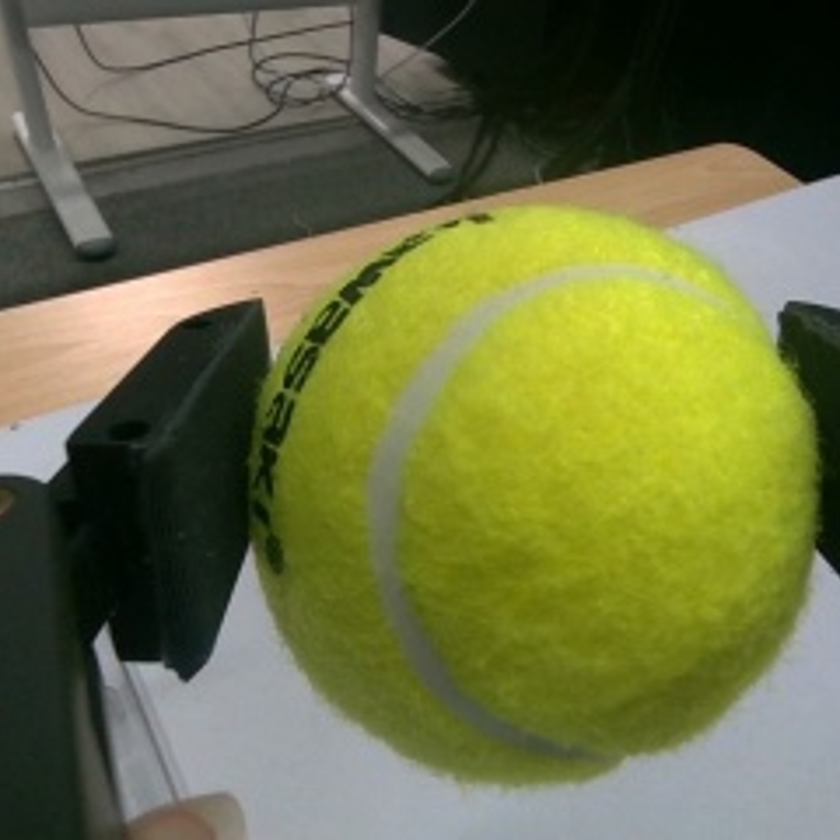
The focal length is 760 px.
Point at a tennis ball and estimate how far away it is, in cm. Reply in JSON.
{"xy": [537, 446], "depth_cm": 5.9}
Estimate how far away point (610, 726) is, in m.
0.067
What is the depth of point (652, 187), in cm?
58.4
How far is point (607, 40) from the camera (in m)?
1.660
